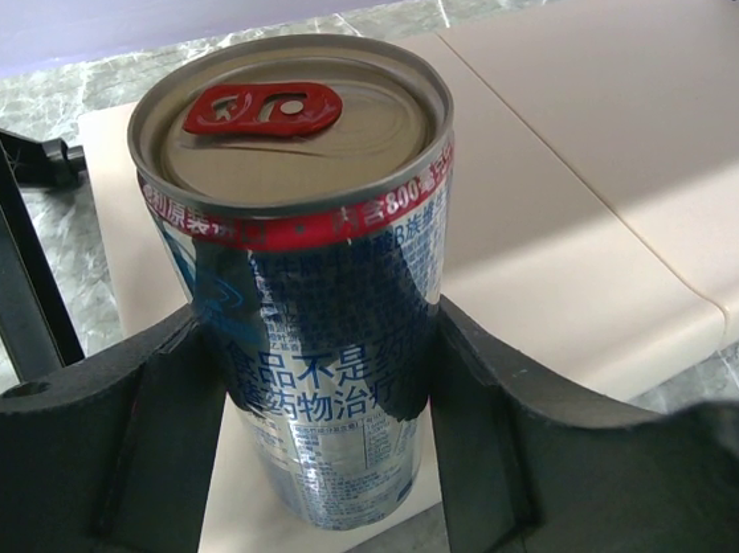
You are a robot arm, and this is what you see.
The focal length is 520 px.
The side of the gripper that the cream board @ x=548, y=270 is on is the right.
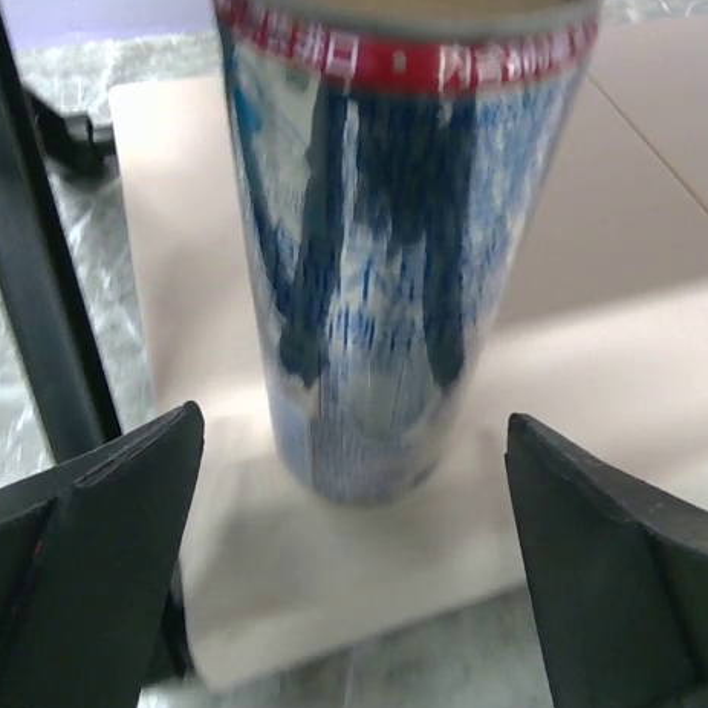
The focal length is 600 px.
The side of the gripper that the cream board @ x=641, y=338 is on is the right.
